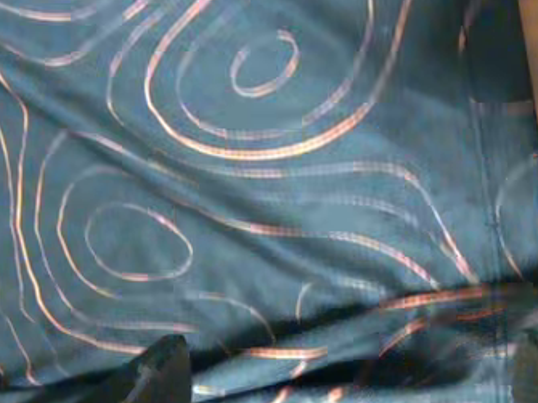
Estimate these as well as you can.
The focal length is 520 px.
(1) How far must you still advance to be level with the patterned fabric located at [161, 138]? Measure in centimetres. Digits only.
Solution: 10.2
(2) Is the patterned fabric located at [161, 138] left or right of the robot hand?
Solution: left
